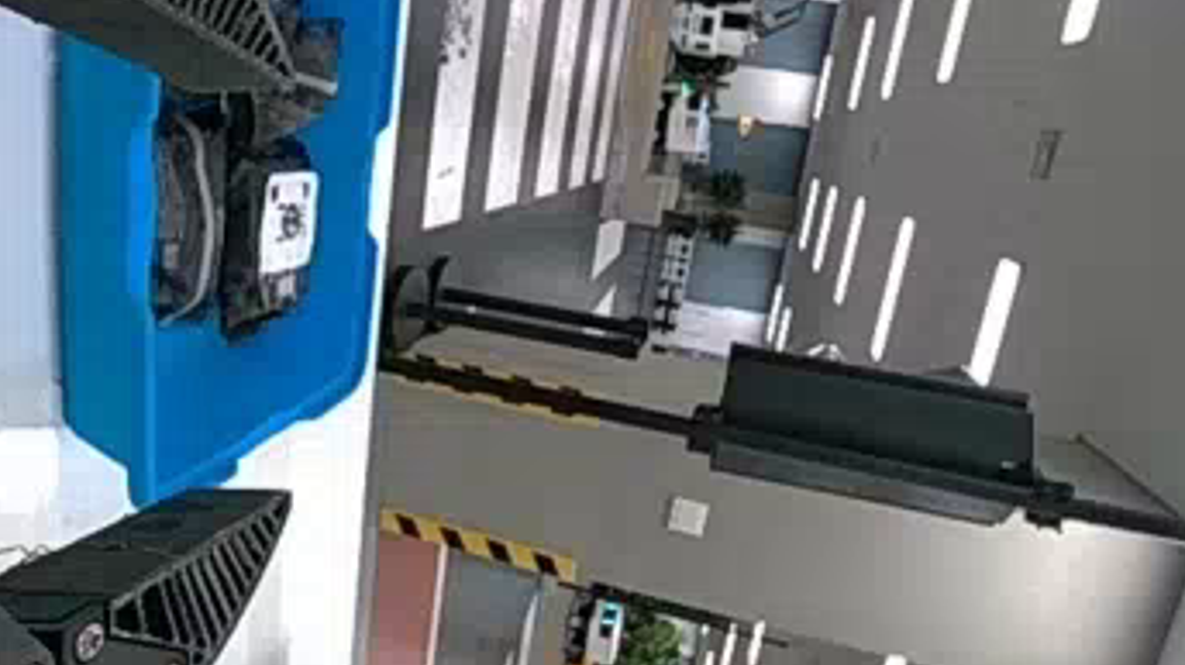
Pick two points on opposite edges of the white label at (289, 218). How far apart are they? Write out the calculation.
Actual size ≈ 6.5 cm
Edges: (285, 268), (293, 172)
Apparent size = √((293 - 285)² + (268 - 172)²) = 96 px
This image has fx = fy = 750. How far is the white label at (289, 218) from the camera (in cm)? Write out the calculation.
Depth = focal length · actual size / apparent size = 750 · 6.5 / 96 = 50.8 cm
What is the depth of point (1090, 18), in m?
3.810
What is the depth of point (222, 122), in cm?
45.3
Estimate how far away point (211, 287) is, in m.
0.456
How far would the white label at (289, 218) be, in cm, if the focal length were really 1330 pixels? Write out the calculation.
Depth = focal length · actual size / apparent size = 1330 · 6.5 / 96 = 90.1 cm
